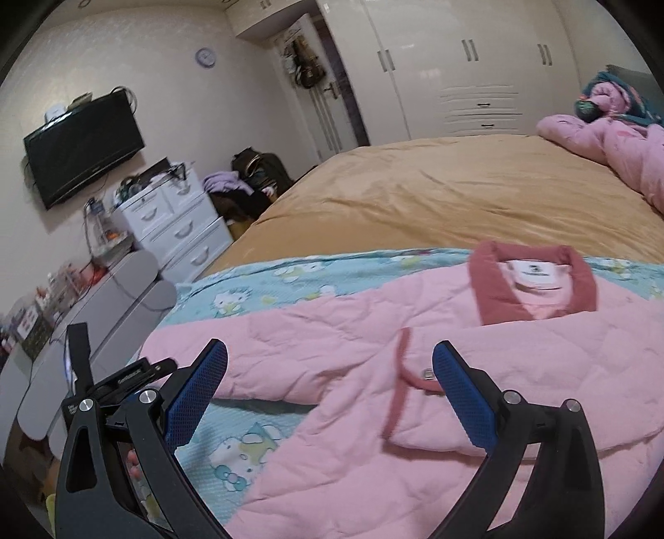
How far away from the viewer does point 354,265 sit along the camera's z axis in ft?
1.669

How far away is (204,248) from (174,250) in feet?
0.692

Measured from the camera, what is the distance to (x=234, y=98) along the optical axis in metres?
1.953

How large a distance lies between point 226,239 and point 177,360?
129.0 centimetres

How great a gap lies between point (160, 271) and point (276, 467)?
127.9cm

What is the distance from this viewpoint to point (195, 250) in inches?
53.16

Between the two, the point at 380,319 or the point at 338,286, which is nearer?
the point at 380,319

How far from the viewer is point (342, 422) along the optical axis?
245mm

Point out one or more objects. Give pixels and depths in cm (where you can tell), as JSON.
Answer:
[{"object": "dark-pink collar", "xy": [582, 283]}, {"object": "trimmed placket", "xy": [401, 386], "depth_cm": 22.9}, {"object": "pink puffy comforter", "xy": [623, 145]}, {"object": "tan bedspread", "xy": [457, 195], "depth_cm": 63.1}, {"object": "wall-mounted television", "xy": [83, 145]}, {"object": "white drawer chest", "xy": [179, 220], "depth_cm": 125.1}]

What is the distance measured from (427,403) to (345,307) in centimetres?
20.0

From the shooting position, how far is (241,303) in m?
0.524

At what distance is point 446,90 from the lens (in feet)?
5.492

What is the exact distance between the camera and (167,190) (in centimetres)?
116.8

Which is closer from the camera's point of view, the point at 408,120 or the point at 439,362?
the point at 439,362

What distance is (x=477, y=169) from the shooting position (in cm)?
75.1

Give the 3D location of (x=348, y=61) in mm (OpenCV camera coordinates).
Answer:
(172, -1976, 1776)

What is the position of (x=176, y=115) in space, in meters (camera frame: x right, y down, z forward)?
(-1.187, -1.225, 1.429)

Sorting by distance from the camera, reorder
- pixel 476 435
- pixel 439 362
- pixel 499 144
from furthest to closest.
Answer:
pixel 499 144 → pixel 439 362 → pixel 476 435
